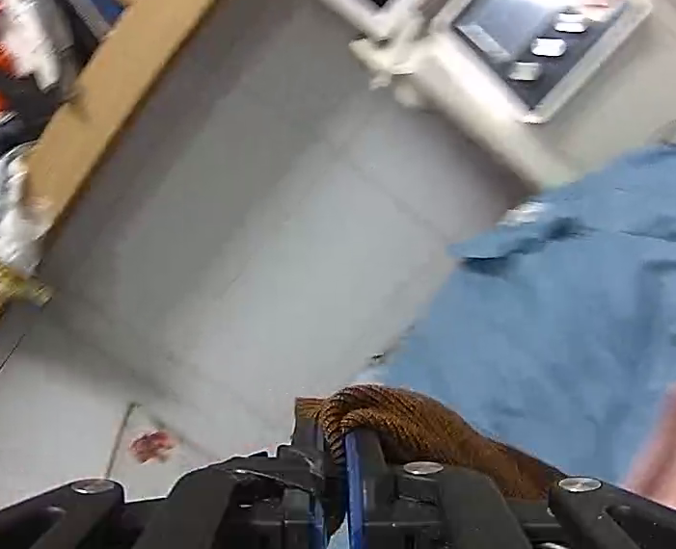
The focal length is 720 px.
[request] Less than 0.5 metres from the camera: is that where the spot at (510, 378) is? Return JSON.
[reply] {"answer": false}
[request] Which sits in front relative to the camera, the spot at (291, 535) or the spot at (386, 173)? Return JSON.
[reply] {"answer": "spot at (291, 535)"}
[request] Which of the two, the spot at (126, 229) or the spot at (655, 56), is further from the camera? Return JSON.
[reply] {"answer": "spot at (126, 229)"}
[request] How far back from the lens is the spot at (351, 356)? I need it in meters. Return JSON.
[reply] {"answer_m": 1.45}
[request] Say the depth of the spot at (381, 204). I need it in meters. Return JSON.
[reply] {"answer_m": 1.35}
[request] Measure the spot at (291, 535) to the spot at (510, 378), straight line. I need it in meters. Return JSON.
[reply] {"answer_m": 0.60}
